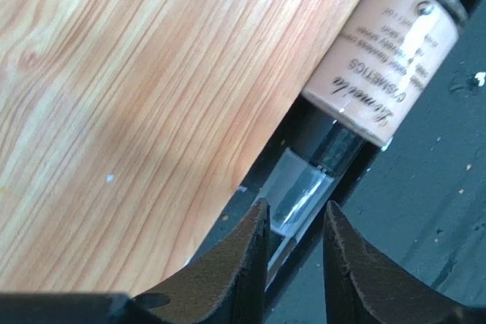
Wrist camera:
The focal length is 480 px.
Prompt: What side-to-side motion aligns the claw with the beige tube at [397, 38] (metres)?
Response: right 0.032 metres

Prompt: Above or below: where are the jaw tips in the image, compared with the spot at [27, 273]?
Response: above

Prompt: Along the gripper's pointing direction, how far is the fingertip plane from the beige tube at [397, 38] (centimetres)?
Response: about 4.5 centimetres

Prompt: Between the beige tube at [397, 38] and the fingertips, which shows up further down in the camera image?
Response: the fingertips

